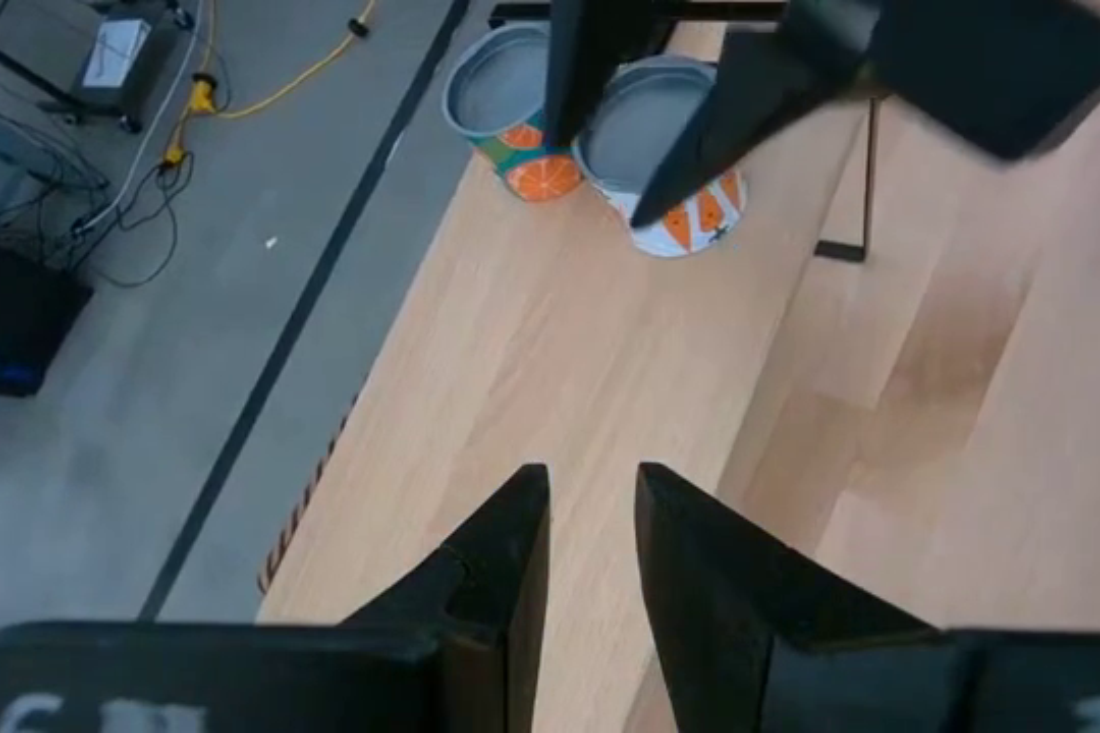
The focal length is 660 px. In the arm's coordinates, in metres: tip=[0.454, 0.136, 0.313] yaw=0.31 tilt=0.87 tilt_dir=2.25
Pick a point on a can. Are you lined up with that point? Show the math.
Can: pixel (491, 102)
Spot straight below the gripper: (772, 628)
Gap right in the image ≈ -0.075 m
Gap up in the image ≈ 0.228 m
Image right, in the arm's axes = (cos(yaw), sin(yaw)) = (cos(0.31), sin(0.31)) = (0.952, 0.305)
Image up, in the arm's axes = (-sin(yaw), cos(yaw)) = (-0.305, 0.952)
Move = gap right * image right + gap up * image up = -0.075 * (0.952, 0.305) + 0.228 * (-0.305, 0.952) = (-0.141, 0.194) m
Target = tip + move = (0.454, 0.136) + (-0.141, 0.194) = (0.313, 0.330) m
Length of the move = sqrt((-0.141)^2 + 0.194^2) = 0.240 m
Lined up (within 0.02 m)? 0.240 >= 0.02, so no
